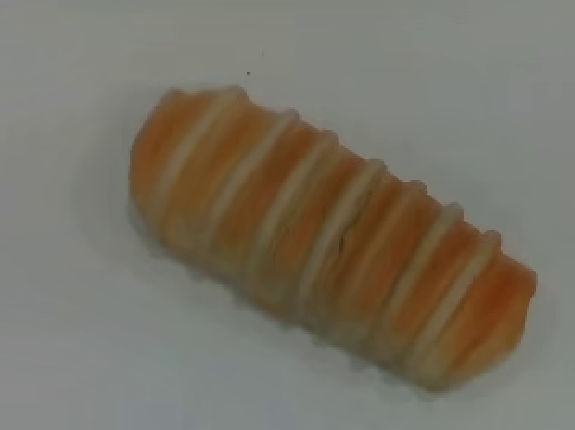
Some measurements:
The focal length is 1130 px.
What is the true length of the bread at [342, 247], not its size in pixels? 0.132 metres.
Is the width of the bread at [342, 247] above 0.1 metres? (yes/no) No.
